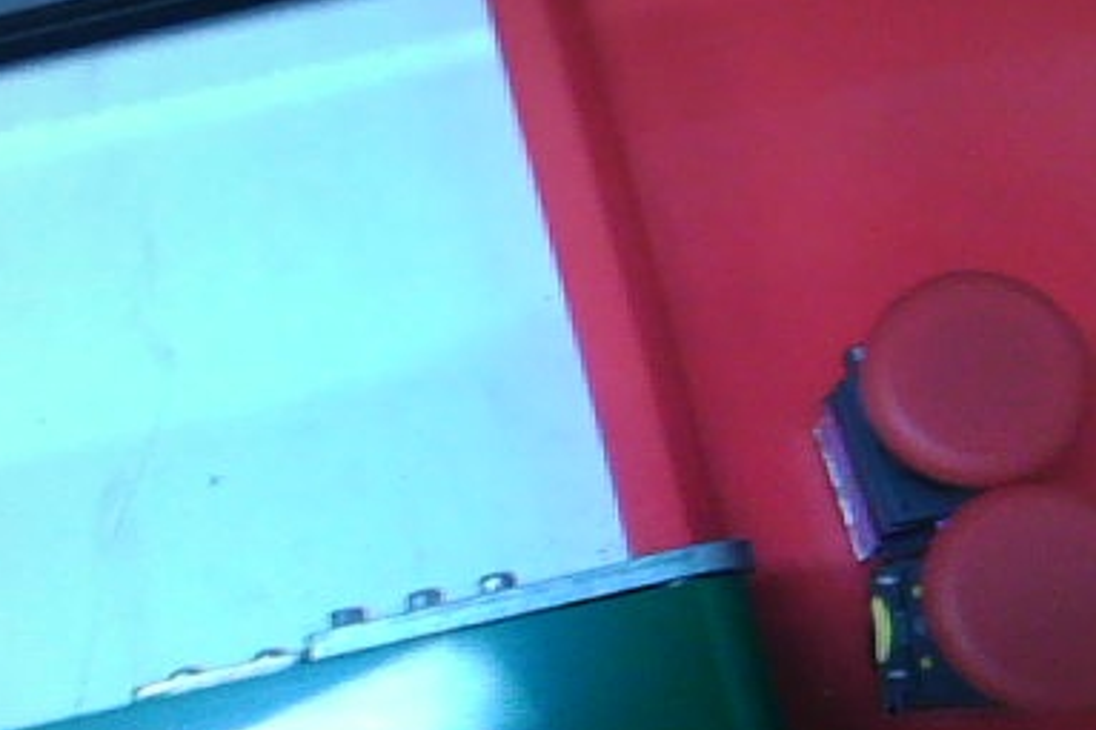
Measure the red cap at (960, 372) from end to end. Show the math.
Real span ≈ 3.7 cm
Endpoints: (873, 329), (1075, 430)
Span in pixels = √((1075 - 873)² + (430 - 329)²) = 226 px
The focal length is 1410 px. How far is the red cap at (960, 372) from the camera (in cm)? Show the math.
Depth = focal length × real span / span in pixels = 1410 × 3.7 / 226 = 23.1 cm
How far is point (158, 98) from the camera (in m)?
0.350
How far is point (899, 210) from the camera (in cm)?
32.6
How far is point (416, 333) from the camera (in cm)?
33.2
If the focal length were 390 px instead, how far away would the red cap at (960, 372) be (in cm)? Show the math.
Depth = focal length × real span / span in pixels = 390 × 3.7 / 226 = 6.4 cm
